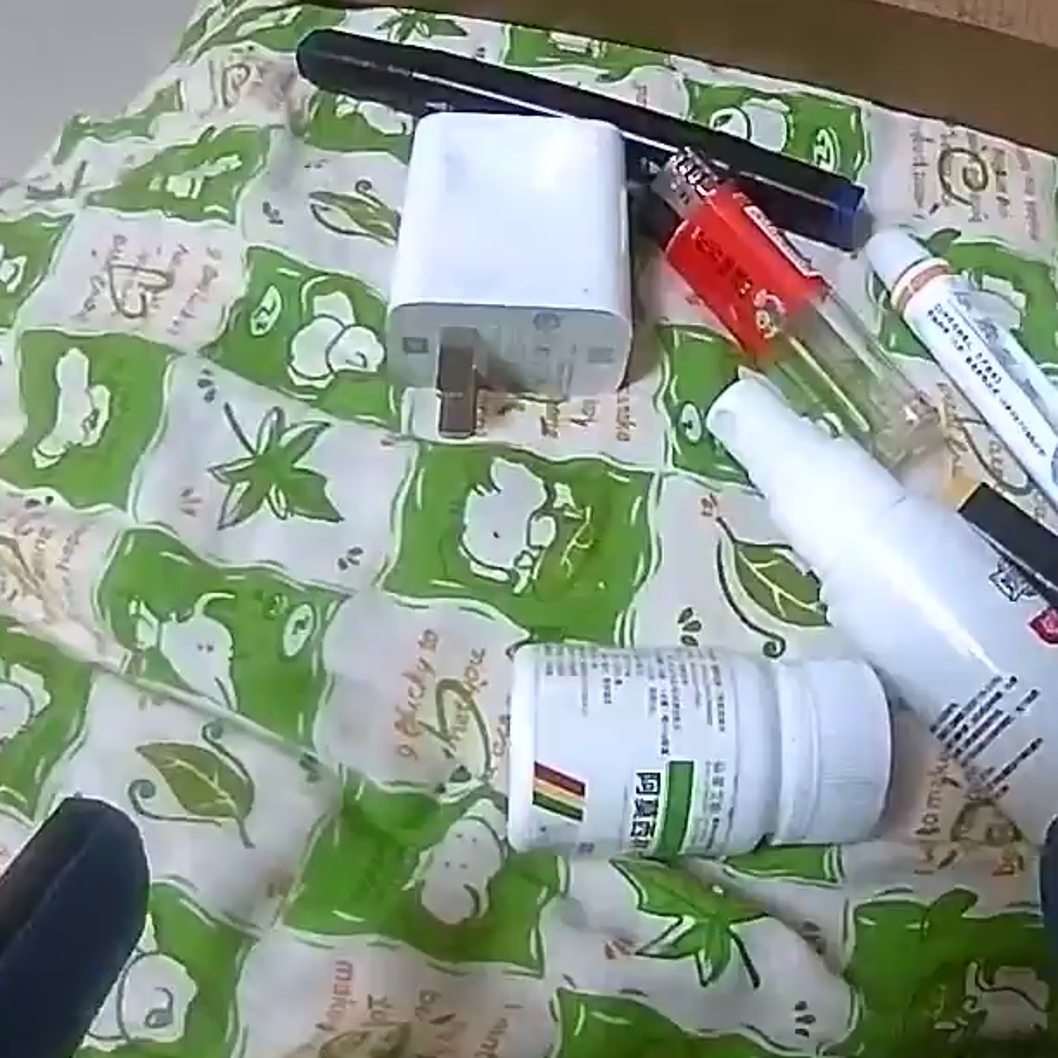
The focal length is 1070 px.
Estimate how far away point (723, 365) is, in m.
0.21
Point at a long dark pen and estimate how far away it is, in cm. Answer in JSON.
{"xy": [557, 95], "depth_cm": 23.4}
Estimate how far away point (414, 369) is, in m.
0.20
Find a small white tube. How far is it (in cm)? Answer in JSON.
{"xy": [1026, 419], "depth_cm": 19.2}
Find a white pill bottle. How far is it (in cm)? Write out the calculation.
Position in the image: (697, 756)
Opposite edges: (695, 856), (704, 651)
Size in pixels = √((704 - 695)² + (856 - 651)²) = 205 px
Physical size ≈ 3.2 cm
Distance = focal length · physical size / size in pixels = 1070 · 3.2 / 205 = 16.7 cm
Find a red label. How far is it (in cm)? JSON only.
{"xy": [783, 315], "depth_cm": 20.2}
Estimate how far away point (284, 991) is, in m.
0.15
